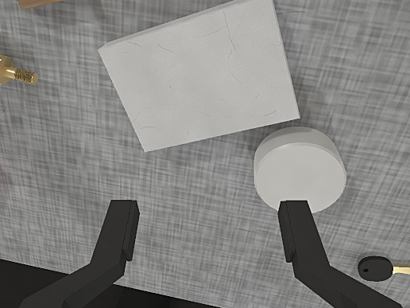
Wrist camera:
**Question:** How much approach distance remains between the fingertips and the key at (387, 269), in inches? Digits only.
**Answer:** 1.4

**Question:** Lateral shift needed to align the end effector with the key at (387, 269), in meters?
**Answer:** right: 0.141

